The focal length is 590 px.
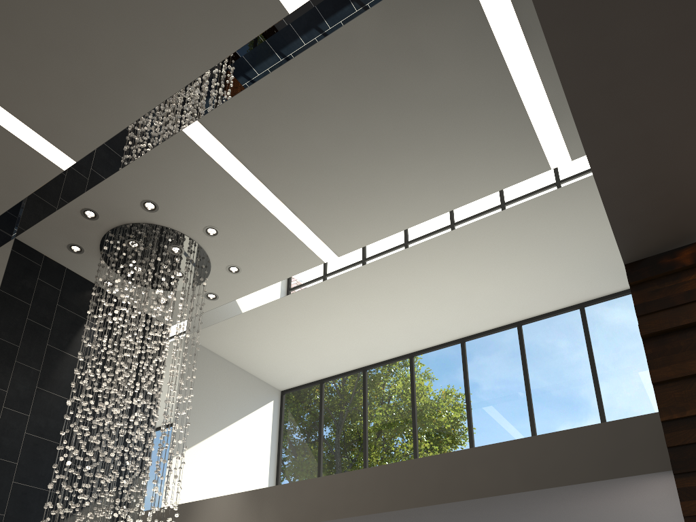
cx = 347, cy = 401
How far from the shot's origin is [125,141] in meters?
5.58

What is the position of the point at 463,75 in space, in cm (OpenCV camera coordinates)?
(98, -275, 495)

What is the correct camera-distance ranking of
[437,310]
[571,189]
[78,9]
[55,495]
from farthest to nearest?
[437,310] > [55,495] > [571,189] > [78,9]

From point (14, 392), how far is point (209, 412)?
296 centimetres

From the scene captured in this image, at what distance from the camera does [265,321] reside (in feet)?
27.9

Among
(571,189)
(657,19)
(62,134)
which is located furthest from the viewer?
(571,189)

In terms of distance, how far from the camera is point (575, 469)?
5.00 meters

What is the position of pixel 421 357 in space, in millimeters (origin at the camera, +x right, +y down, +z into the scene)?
(1147, -690, 9200)

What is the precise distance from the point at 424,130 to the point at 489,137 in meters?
0.63

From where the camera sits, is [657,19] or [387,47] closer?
[657,19]

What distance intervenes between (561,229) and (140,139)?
4.57 metres

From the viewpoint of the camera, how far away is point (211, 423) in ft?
29.3

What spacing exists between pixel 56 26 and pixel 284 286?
3.72 metres

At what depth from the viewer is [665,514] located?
5.91 meters

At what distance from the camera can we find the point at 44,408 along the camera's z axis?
6.69 meters

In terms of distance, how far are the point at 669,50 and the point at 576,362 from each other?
6683 mm

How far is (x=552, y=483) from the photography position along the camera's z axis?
507 cm

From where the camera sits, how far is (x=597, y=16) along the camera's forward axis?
1403 millimetres

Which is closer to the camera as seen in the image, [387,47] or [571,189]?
[387,47]

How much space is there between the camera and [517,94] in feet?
16.8

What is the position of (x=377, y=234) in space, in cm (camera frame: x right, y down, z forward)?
(34, -193, 676)

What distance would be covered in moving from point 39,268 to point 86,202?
1.26 m

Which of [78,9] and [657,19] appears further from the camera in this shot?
[78,9]
